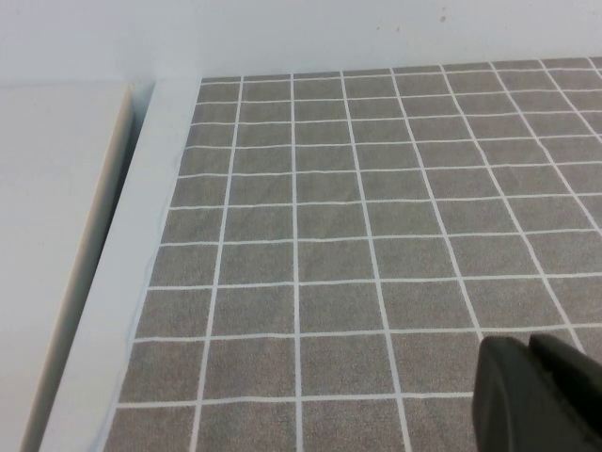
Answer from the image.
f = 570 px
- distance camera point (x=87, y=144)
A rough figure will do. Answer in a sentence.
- The camera is 20 inches from point (x=87, y=144).
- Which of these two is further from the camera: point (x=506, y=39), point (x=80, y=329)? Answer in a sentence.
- It would be point (x=506, y=39).
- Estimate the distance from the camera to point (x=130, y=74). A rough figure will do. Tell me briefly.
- 24 inches.
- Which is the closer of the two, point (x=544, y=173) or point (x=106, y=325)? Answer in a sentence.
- Point (x=106, y=325) sits closer.
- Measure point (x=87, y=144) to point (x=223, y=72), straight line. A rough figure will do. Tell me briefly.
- Approximately 7 inches.
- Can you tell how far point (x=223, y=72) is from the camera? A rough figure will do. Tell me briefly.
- 24 inches.
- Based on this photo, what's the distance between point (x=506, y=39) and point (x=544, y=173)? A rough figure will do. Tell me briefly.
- Around 8 inches, point to point.
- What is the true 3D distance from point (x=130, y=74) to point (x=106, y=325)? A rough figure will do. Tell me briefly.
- approx 13 inches
